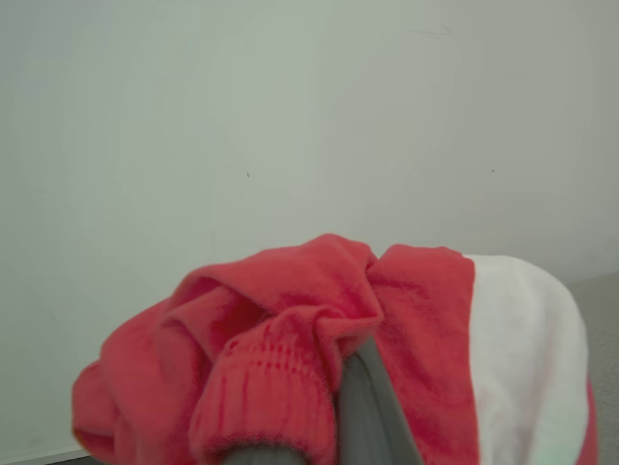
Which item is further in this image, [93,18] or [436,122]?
[436,122]

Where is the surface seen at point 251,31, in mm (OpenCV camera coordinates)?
(-102, -353, 615)

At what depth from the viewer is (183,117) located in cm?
62.3

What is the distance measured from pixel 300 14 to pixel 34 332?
0.777 meters

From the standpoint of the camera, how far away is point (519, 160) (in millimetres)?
736

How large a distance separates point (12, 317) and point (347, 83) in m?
0.776

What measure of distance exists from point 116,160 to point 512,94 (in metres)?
0.802

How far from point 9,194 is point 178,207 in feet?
0.919

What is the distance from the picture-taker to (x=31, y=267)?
0.622 meters

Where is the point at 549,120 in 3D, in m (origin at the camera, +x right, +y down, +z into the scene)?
(0.544, -0.255, 0.728)

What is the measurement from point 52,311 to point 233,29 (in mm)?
620

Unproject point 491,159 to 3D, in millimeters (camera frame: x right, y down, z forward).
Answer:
(404, -163, 726)

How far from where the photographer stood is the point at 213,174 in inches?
25.49

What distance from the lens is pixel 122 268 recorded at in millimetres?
650

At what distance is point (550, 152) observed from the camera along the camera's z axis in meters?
0.744

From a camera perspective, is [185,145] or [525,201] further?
[525,201]

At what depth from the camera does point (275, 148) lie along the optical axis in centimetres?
65.6

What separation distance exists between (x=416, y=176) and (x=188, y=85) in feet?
1.551

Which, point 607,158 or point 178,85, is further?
point 607,158

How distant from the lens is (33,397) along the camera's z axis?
66.2 centimetres

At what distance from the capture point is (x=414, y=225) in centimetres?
72.9
